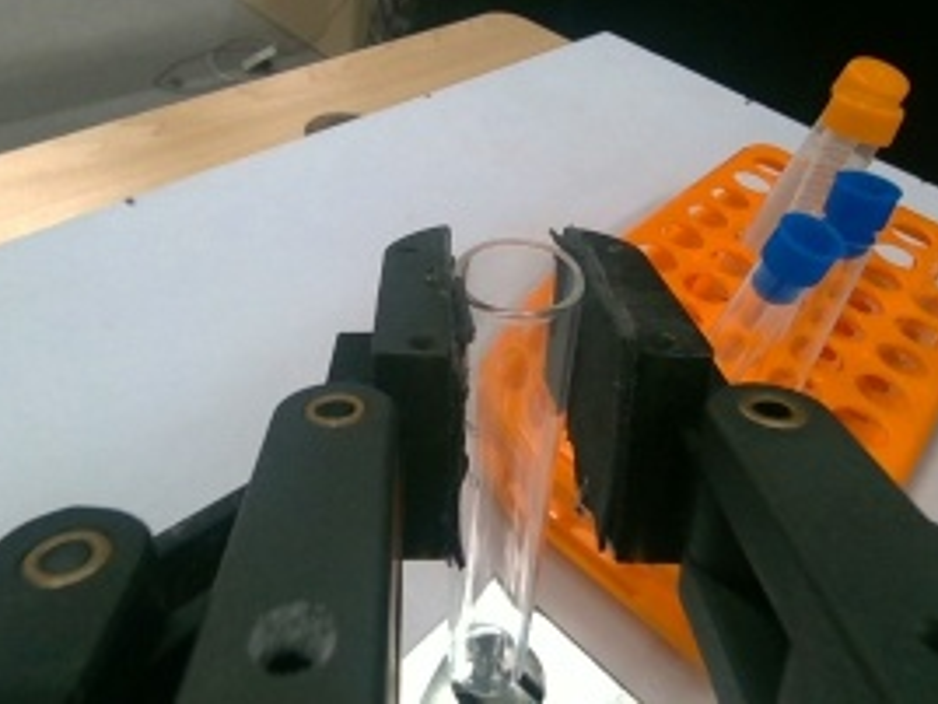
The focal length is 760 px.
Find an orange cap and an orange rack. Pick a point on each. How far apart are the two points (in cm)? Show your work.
Orange cap: at (869, 85), depth ≈ 24.2 cm
Orange rack: at (887, 376), depth ≈ 26.1 cm
Offset across the image ≈ 9.7 cm
Depth offset = 26.1 - 24.2 = 1.9 cm
Distance = √(offset across the image² + depth offset²) = √(9.7² + 1.9²) = 9.9 cm
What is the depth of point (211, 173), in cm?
38.7
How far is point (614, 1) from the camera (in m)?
1.28
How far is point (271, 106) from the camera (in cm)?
48.6
